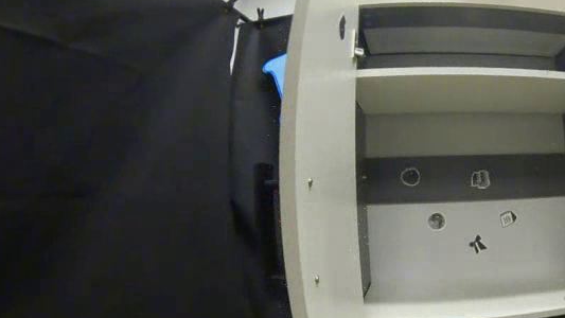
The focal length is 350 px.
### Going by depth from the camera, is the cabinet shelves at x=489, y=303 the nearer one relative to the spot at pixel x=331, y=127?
No.

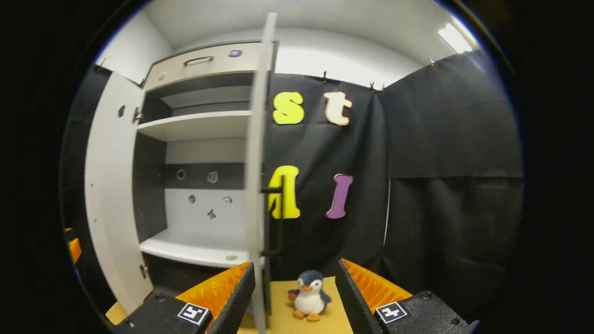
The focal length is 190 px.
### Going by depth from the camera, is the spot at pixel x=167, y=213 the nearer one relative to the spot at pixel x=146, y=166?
No.

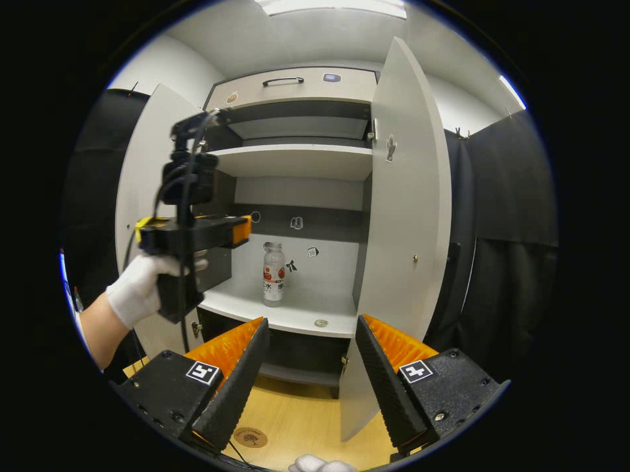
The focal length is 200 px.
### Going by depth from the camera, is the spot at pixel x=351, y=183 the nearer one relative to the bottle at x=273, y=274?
No.

